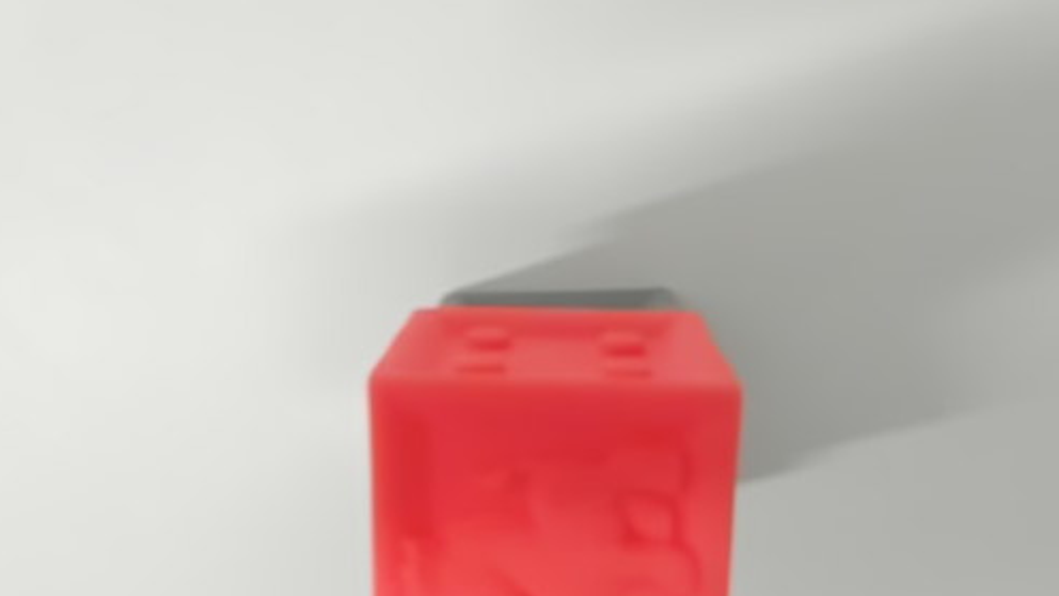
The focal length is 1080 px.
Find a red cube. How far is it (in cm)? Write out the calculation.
Pixel: (556, 447)
Opposite edges: (375, 505), (731, 510)
Apparent size = sqrt((731 - 375)^2 + (510 - 505)^2) = 356 px
Real size ≈ 5.1 cm
Depth = focal length * real size / apparent size = 1080 * 5.1 / 356 = 15.5 cm
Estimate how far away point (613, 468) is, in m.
0.15
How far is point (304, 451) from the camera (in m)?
0.26
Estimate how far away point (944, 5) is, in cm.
23.4
